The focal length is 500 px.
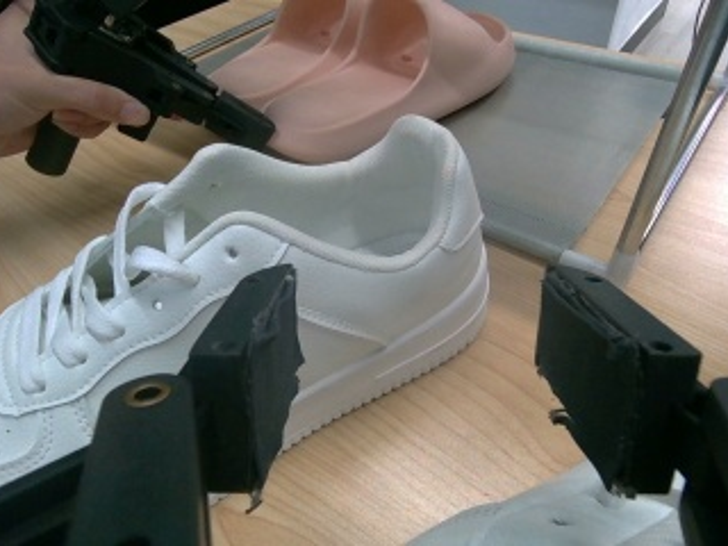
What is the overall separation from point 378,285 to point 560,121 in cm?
26.8

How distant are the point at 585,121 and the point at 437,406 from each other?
0.265 metres

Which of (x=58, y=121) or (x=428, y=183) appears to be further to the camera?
(x=58, y=121)

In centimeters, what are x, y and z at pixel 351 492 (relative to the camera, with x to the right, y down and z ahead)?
(-0.5, 9.0, 20.2)

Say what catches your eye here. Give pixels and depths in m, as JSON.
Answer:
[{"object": "rack leg", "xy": [681, 126], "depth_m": 0.191}]

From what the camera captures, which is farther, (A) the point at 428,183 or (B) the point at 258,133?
(B) the point at 258,133

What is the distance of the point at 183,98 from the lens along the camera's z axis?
0.297 m

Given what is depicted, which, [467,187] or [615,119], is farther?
[615,119]

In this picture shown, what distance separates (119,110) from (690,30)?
7.690 feet

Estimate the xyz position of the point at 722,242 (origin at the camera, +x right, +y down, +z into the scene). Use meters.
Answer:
(0.206, -0.018, 0.277)

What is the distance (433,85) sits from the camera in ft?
1.213

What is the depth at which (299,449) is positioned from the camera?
21.7 cm

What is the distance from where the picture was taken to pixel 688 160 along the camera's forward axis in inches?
12.80

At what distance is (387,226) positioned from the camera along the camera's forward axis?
250 mm

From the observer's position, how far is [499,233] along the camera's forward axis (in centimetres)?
29.2

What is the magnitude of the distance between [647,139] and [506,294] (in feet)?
0.603

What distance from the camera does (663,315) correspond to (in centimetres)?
24.7

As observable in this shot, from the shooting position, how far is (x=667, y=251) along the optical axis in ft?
0.907
